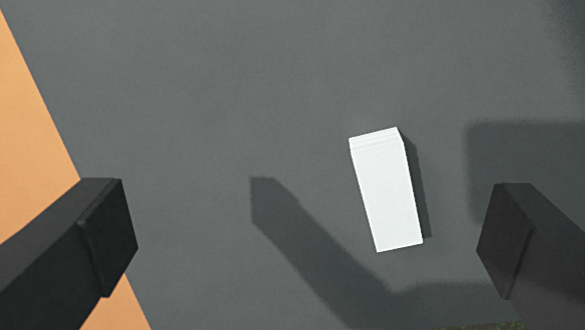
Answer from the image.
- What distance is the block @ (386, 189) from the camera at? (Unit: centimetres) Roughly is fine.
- Somewhere near 14 centimetres.
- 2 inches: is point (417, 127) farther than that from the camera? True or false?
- true
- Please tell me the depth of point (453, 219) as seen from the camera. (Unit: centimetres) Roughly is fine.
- Estimated at 16 centimetres.
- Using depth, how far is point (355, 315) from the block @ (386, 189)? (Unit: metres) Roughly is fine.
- Close to 0.09 metres.
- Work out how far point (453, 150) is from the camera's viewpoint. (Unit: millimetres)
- 146 millimetres.
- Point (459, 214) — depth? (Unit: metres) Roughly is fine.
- I'd say 0.16 metres.
